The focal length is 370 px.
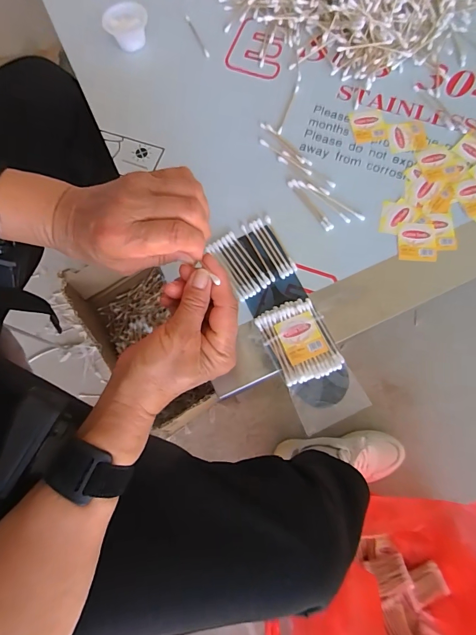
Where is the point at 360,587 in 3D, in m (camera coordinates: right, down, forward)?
(0.191, 0.422, 0.581)

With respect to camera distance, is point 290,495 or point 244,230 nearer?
point 290,495

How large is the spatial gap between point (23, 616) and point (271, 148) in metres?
0.456

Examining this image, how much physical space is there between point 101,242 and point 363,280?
26.0cm

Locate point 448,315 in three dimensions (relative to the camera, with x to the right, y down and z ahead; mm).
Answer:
(473, -5, 834)

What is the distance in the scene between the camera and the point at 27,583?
0.219m

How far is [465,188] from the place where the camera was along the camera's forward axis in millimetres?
410

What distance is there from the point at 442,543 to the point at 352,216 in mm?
618

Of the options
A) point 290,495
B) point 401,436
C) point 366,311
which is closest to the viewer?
point 290,495

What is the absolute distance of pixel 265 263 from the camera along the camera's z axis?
15.46 inches

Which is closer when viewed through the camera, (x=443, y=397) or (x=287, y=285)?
(x=287, y=285)

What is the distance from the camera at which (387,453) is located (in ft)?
2.368

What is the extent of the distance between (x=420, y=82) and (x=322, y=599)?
0.559 metres

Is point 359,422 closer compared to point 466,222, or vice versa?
point 466,222

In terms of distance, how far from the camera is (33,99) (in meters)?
0.432

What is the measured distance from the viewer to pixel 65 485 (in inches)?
9.55

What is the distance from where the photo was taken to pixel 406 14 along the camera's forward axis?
0.455 meters

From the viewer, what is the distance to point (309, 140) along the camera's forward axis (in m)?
0.433

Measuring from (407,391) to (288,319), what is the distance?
57.3 centimetres

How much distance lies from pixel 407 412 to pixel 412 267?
20.39 inches

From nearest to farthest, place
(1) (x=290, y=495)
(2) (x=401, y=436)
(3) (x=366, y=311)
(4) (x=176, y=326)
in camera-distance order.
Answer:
(4) (x=176, y=326), (1) (x=290, y=495), (3) (x=366, y=311), (2) (x=401, y=436)

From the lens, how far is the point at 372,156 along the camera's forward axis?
426 mm

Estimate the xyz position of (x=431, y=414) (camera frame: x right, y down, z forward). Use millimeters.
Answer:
(412, 207, 790)
